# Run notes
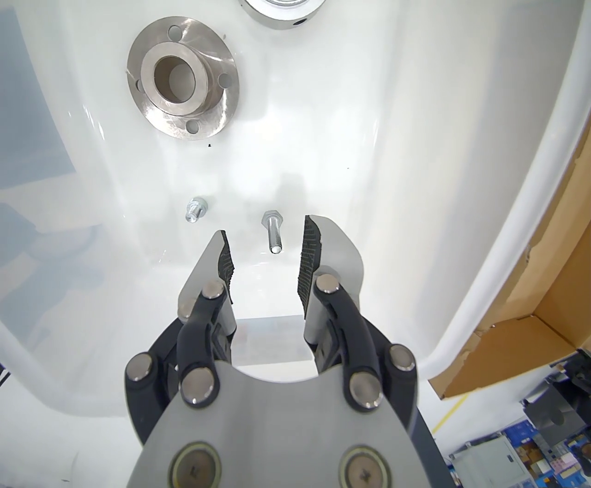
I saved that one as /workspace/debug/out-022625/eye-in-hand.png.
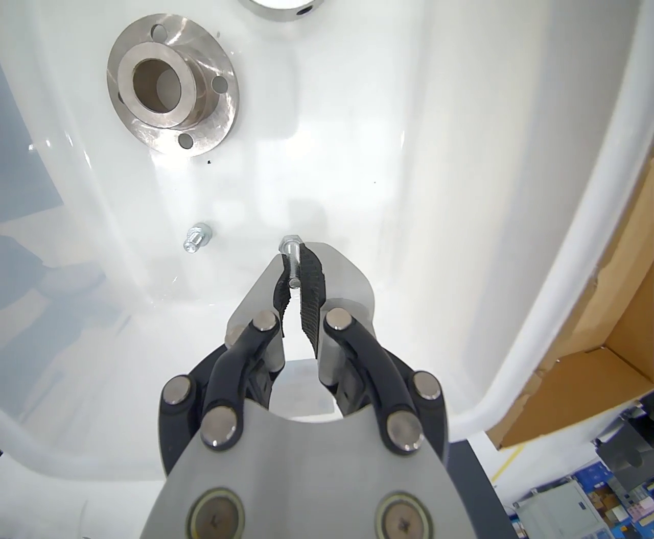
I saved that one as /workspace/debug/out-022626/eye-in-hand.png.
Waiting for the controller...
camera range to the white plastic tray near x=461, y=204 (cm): 15.5
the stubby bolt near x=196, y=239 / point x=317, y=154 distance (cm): 8.2
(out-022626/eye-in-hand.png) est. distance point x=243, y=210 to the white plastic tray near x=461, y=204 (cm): 13.9
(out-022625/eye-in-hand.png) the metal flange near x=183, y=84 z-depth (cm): 11.1
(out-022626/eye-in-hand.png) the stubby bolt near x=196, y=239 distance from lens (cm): 13.8
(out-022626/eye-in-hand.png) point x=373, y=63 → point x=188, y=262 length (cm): 15.1
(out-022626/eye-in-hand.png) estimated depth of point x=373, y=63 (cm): 11.2
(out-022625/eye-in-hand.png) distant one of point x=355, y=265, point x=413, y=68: point x=413, y=68
